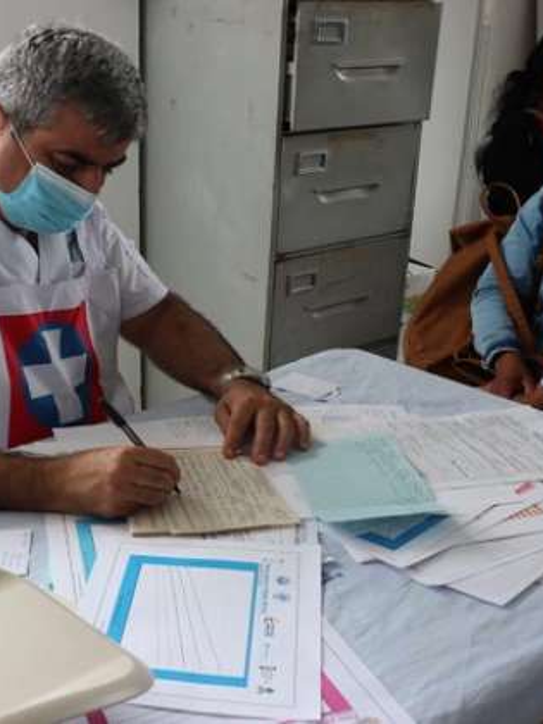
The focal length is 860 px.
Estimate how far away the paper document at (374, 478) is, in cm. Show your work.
Endpoints: (287, 461), (443, 513)
Physical span ≈ 20.9 cm
Apparent span = √((443 - 287)² + (513 - 461)²) = 164 px
Distance = focal length · physical span / apparent span = 860 · 20.9 / 164 = 109.6 cm
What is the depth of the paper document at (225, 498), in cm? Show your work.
Endpoints: (128, 520), (300, 519)
Physical span ≈ 20.8 cm
Apparent span = √((300 - 128)² + (520 - 519)²) = 172 px
Distance = focal length · physical span / apparent span = 860 · 20.8 / 172 = 104.0 cm
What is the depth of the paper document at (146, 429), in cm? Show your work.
Endpoints: (56, 440), (218, 430)
Physical span ≈ 23.7 cm
Apparent span = √((218 - 56)² + (440 - 430)²) = 162 px
Distance = focal length · physical span / apparent span = 860 · 23.7 / 162 = 125.8 cm
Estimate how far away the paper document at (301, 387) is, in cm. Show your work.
Endpoints: (272, 378), (337, 396)
Physical span ≈ 11.1 cm
Apparent span = √((337 - 272)² + (396 - 378)²) = 67 px
Distance = focal length · physical span / apparent span = 860 · 11.1 / 67 = 142.5 cm
